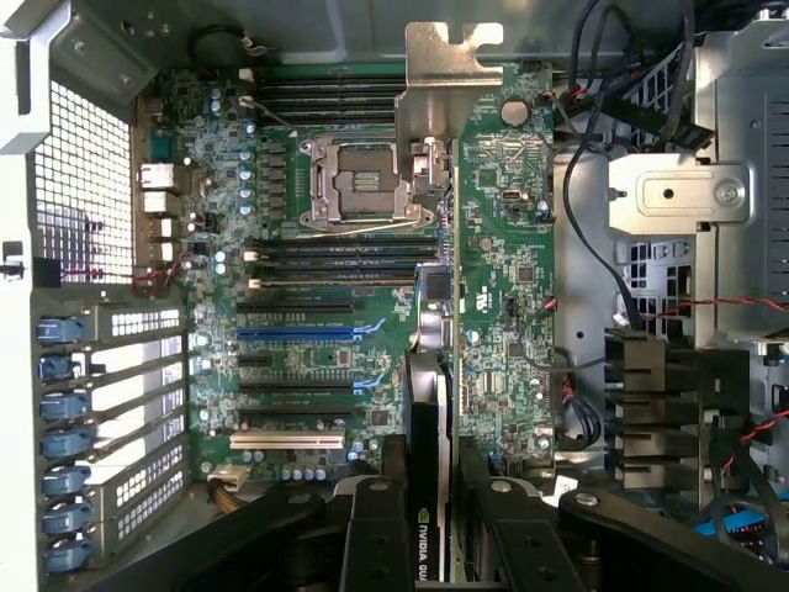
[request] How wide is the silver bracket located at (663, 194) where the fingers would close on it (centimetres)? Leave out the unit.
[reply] 4.7
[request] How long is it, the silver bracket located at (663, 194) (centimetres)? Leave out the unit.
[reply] 8.3
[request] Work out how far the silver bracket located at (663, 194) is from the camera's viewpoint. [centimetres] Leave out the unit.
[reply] 29.1
